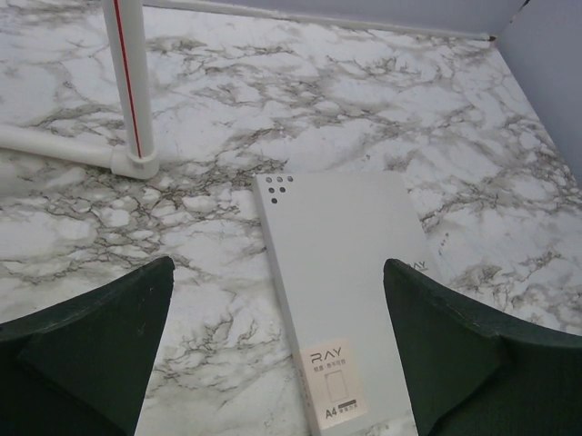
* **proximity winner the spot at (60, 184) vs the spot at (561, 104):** The spot at (60, 184)
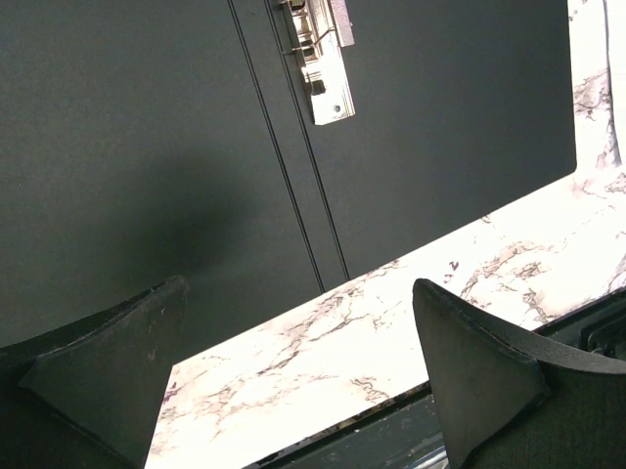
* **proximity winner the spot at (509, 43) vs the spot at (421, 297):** The spot at (421, 297)
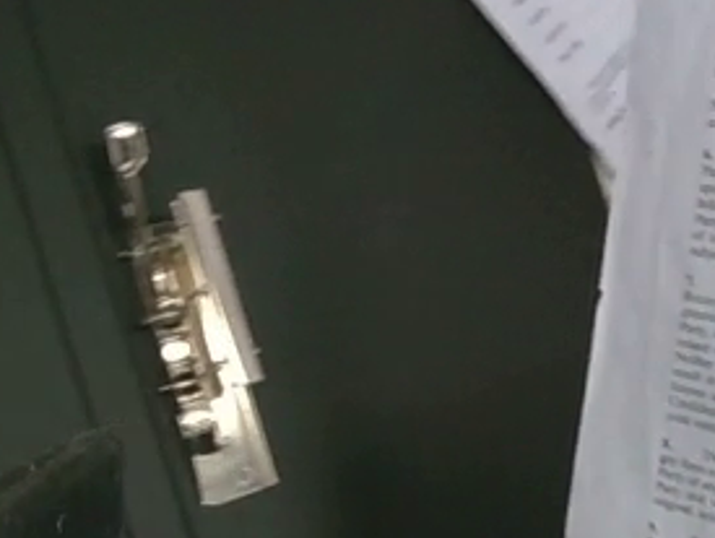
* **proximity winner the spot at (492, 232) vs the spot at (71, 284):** The spot at (71, 284)
